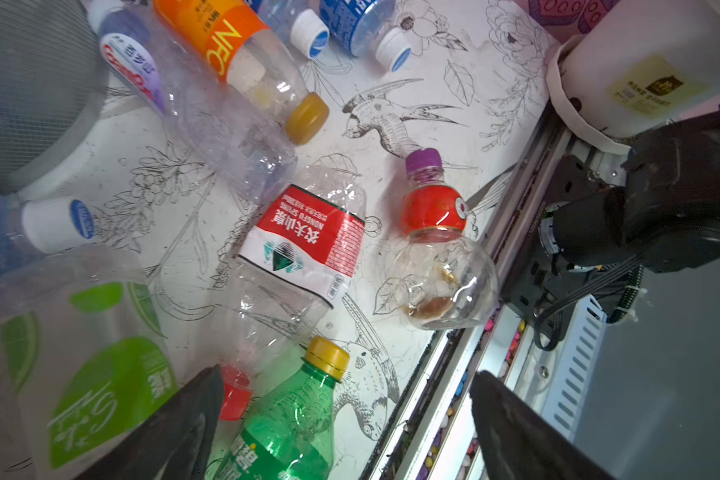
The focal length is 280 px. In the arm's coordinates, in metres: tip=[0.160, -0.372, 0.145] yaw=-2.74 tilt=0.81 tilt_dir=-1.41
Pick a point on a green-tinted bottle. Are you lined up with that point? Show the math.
Green-tinted bottle: at (283, 418)
Going straight down, the gripper lands at: (313, 355)
Gap right in the image ≈ -0.018 m
Gap up in the image ≈ -0.032 m
Image right, in the arm's axes = (cos(yaw), sin(yaw)) = (cos(-2.74), sin(-2.74)) = (-0.920, -0.391)
Image up, in the arm's axes = (-sin(yaw), cos(yaw)) = (0.391, -0.920)
Move = gap right × image right + gap up × image up = -0.018 × (-0.920, -0.391) + (-0.032) × (0.391, -0.920) = (0.004, 0.036) m
Goal = tip + move = (0.160, -0.372) + (0.004, 0.036) = (0.164, -0.336) m
Length of the move = √(0.004² + 0.036²) = 0.036 m
Lined up (within 0.02 m)? 0.036 ≥ 0.02, so no
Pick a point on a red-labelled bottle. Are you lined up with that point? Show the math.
Red-labelled bottle: at (308, 240)
Going straight down, the gripper lands at: (313, 355)
Gap right in the image ≈ -0.007 m
Gap up in the image ≈ 0.073 m
Image right, in the arm's axes = (cos(yaw), sin(yaw)) = (cos(-2.74), sin(-2.74)) = (-0.920, -0.391)
Image up, in the arm's axes = (-sin(yaw), cos(yaw)) = (0.391, -0.920)
Move = gap right × image right + gap up × image up = -0.007 × (-0.920, -0.391) + 0.073 × (0.391, -0.920) = (0.035, -0.064) m
Goal = tip + move = (0.160, -0.372) + (0.035, -0.064) = (0.195, -0.436) m
Length of the move = √(0.035² + (-0.064)²) = 0.073 m
Lined up (within 0.02 m)? 0.073 ≥ 0.02, so no
